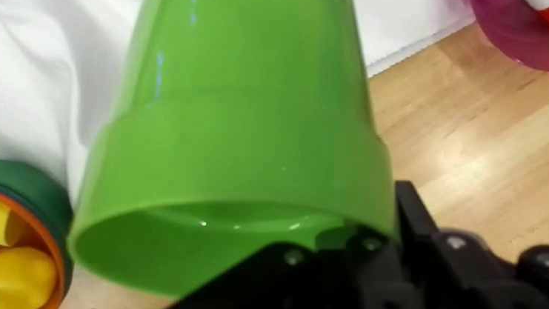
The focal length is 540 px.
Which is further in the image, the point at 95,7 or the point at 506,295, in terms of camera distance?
the point at 95,7

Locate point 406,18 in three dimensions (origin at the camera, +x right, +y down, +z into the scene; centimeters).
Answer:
(8.5, -8.8, 35.1)

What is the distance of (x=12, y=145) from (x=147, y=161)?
11.92 inches

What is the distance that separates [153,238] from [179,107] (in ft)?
0.21

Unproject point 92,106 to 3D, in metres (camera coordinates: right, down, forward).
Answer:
(-0.120, -0.032, 0.363)

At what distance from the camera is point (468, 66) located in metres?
0.37

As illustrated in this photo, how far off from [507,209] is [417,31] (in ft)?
0.50

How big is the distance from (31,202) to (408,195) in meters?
0.27

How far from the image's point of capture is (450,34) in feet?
1.17

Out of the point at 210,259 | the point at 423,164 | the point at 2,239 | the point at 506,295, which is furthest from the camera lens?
the point at 423,164

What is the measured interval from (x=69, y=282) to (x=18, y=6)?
0.18 m

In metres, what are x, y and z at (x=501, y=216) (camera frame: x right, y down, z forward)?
(0.171, 0.047, 0.404)

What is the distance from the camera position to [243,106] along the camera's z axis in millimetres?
119

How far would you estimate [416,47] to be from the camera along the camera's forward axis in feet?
1.18

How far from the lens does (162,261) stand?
0.17 meters

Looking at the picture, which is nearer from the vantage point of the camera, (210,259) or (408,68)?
(210,259)

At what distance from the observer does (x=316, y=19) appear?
0.15 m

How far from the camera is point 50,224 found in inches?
13.54

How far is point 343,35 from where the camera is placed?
15.1 centimetres

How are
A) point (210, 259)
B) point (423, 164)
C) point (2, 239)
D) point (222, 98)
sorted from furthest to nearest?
point (423, 164) → point (2, 239) → point (210, 259) → point (222, 98)

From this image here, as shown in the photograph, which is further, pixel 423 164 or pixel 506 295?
pixel 423 164

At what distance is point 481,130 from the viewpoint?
0.38 meters

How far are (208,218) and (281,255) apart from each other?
0.07 metres
